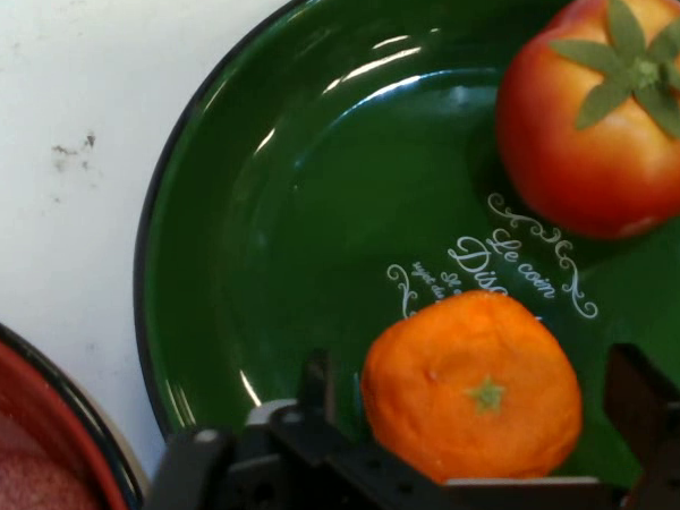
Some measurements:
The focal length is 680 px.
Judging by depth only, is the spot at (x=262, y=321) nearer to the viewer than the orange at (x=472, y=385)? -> No.
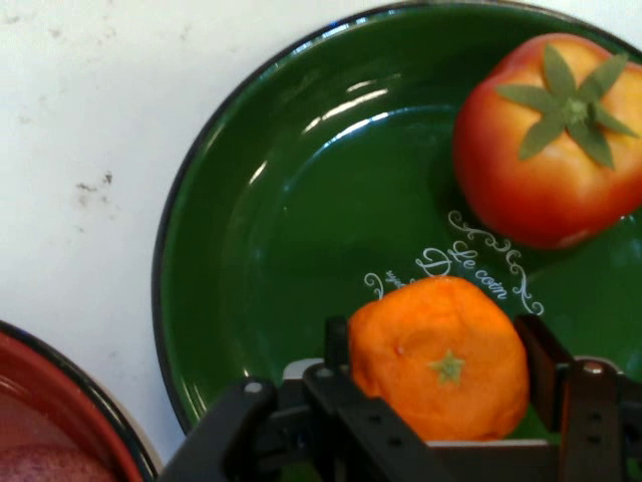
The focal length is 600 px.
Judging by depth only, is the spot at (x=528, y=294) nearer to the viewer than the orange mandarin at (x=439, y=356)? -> No.
